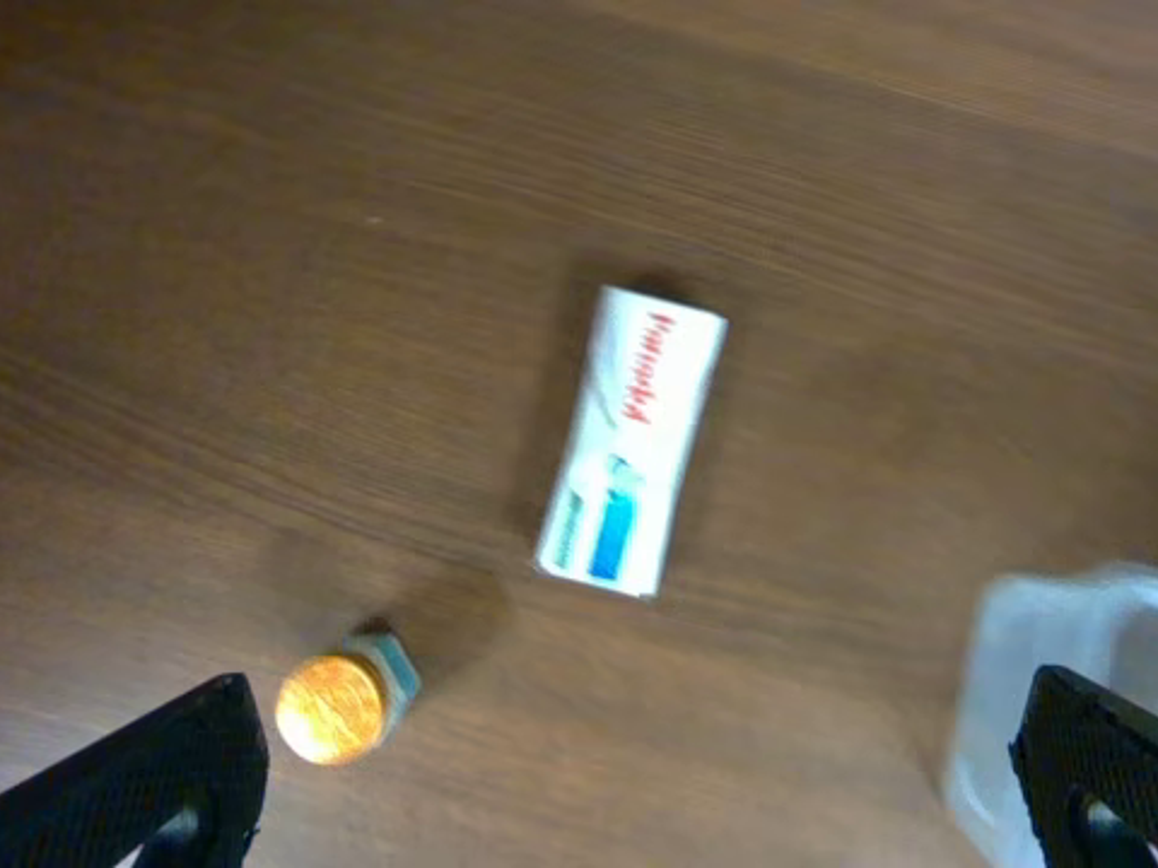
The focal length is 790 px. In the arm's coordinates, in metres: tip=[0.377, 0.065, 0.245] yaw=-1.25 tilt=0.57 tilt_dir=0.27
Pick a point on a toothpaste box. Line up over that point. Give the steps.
Toothpaste box: at (654, 348)
Where the gripper would land: (631, 579)
Error right in the image ≈ 0.008 m
Error up in the image ≈ 0.095 m
Image right, in the arm's axes = (cos(yaw), sin(yaw)) = (cos(-1.25), sin(-1.25)) = (0.315, -0.949)
Image up, in the arm's axes = (-sin(yaw), cos(yaw)) = (0.949, 0.315)
Move = error right × image right + error up × image up = 0.008 × (0.315, -0.949) + 0.095 × (0.949, 0.315) = (0.093, 0.022) m
Goal = tip + move = (0.377, 0.065) + (0.093, 0.022) = (0.470, 0.087) m
Length of the move = √(0.093² + 0.022²) = 0.096 m
Lined up to begin with (within 0.02 m)? 0.096 ≥ 0.02, so no
